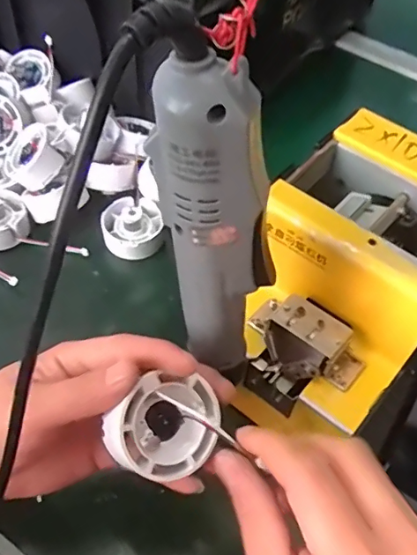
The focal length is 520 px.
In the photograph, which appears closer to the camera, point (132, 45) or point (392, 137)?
point (132, 45)

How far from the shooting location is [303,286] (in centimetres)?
33.1

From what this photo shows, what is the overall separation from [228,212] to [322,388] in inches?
5.88

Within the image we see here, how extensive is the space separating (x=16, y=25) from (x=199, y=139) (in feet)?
1.714

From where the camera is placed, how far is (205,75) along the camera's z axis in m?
0.179

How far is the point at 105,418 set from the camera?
24.7 cm

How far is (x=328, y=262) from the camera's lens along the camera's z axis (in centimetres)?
30.4

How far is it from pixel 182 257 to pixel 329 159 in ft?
0.548

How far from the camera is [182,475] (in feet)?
0.813

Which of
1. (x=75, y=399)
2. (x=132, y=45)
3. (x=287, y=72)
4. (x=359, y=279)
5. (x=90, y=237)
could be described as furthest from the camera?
(x=287, y=72)

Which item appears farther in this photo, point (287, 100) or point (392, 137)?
point (287, 100)

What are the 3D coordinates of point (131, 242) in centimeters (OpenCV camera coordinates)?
(-6.8, -3.0, 46.8)

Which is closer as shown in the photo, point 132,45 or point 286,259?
point 132,45

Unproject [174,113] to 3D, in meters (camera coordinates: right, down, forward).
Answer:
(-0.012, -0.058, 0.190)

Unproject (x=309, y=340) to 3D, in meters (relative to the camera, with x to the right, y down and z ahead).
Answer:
(0.060, 0.038, 0.303)

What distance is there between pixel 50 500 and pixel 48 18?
1.696 feet

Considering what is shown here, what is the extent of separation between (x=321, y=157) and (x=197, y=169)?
17.7 centimetres

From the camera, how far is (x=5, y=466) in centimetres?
22.9

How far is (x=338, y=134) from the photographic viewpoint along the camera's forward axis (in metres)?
0.352

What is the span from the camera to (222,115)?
18.1 centimetres

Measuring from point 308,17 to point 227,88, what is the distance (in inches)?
21.02

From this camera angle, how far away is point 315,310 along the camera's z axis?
12.20 inches

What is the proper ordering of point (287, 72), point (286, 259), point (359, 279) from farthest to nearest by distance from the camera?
point (287, 72), point (286, 259), point (359, 279)
